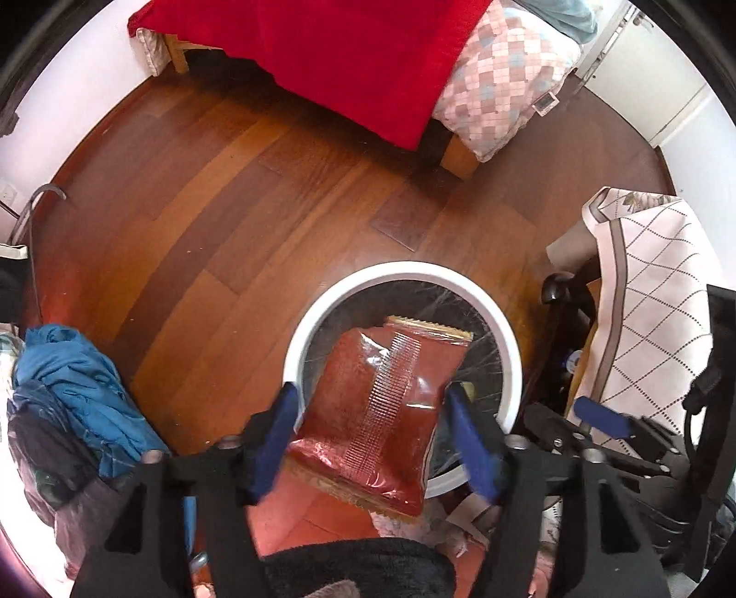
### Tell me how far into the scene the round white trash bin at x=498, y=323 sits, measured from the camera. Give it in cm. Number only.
29

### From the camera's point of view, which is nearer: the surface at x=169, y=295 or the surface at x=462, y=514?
surface at x=462, y=514

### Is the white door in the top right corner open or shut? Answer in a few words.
It looks shut.

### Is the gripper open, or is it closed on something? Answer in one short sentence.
The gripper is closed on a shiny reddish packet.

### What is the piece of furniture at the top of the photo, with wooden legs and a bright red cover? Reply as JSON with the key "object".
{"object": "bed"}

